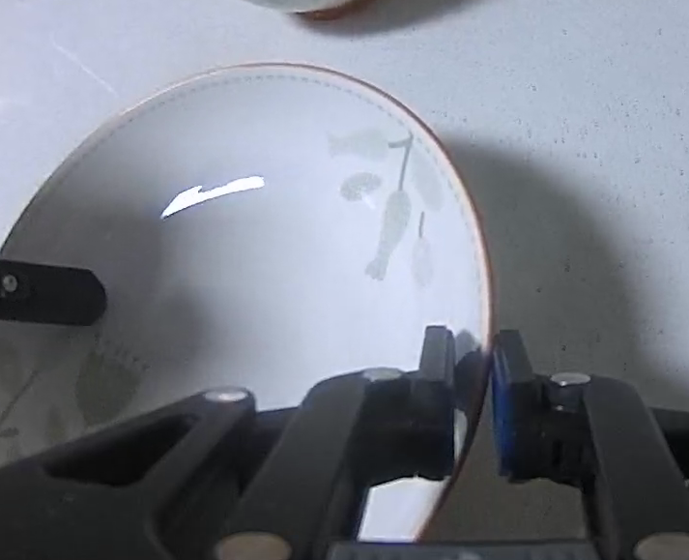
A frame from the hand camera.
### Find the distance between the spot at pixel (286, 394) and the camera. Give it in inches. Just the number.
8.2

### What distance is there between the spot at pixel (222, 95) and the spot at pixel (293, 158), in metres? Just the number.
0.029

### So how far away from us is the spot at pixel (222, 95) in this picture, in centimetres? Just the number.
20.6

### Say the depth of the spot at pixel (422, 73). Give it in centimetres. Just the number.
29.2

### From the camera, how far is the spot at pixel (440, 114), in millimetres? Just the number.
280

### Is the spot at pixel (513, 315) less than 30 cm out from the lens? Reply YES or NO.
YES

